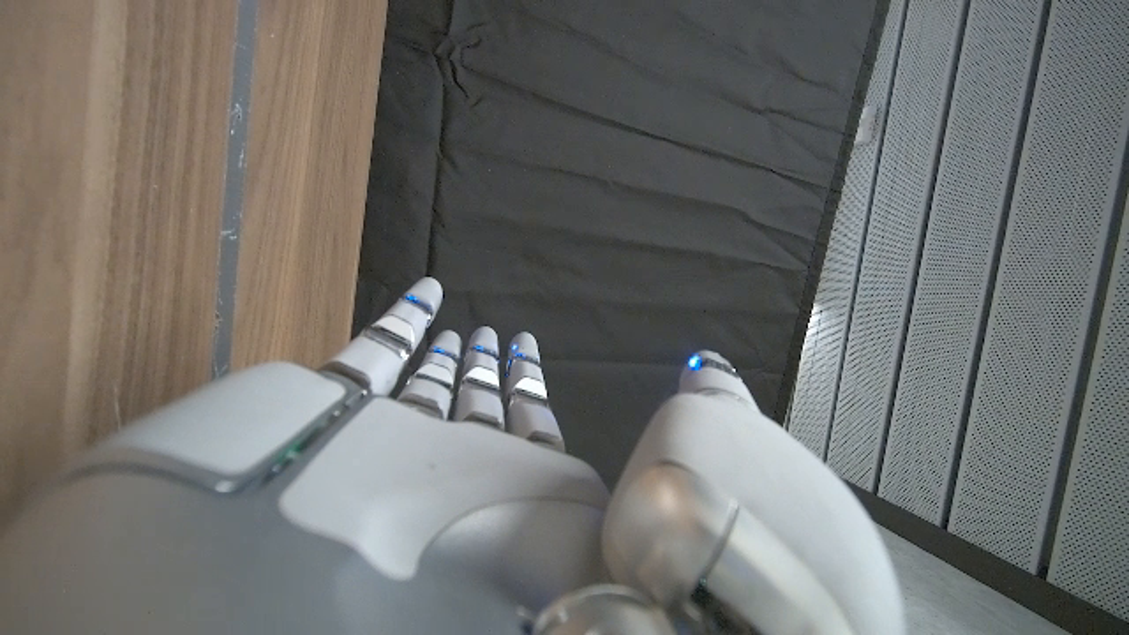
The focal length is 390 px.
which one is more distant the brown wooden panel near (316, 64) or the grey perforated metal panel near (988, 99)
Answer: The grey perforated metal panel is the farther one.
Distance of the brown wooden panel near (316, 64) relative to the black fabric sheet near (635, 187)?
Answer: My estimate is 19.8 inches.
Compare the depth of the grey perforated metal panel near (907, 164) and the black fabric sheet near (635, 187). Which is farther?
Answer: Farther: the grey perforated metal panel
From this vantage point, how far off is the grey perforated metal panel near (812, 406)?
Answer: Depth: 61.9 inches.
